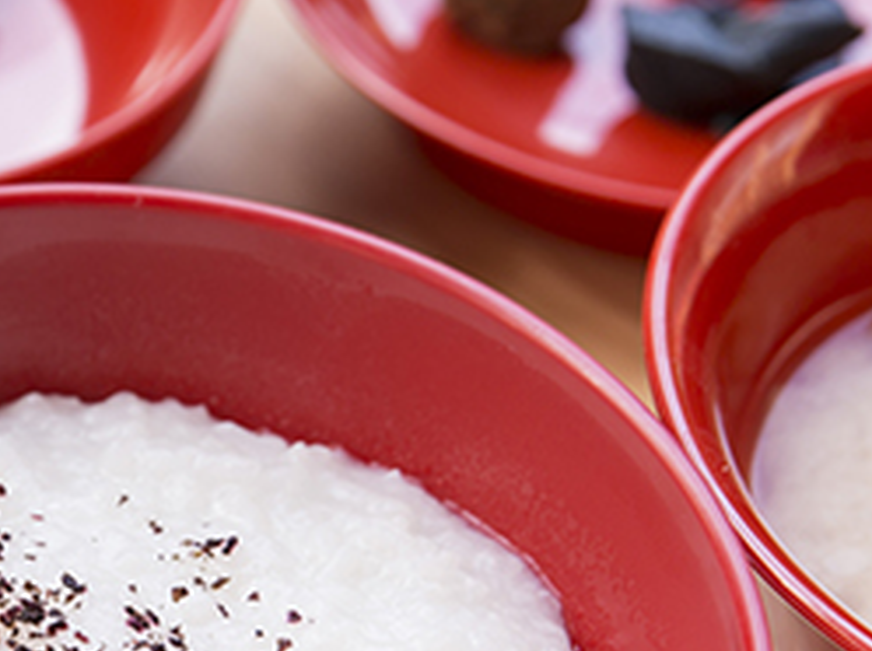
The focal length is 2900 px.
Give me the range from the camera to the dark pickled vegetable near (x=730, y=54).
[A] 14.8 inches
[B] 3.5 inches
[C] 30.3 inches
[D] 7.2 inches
A
